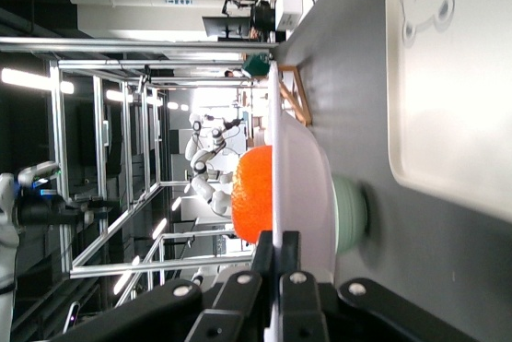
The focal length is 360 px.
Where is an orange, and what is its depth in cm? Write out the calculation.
Position in the image: (251, 180)
Edges: (251, 148), (251, 242)
Apparent size = 242 - 148 = 94 px
True size ≈ 6.0 cm
Depth = focal length * true size / apparent size = 360 * 6.0 / 94 = 23.0 cm
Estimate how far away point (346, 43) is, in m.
0.639
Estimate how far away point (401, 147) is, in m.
0.426
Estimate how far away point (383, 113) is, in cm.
47.9
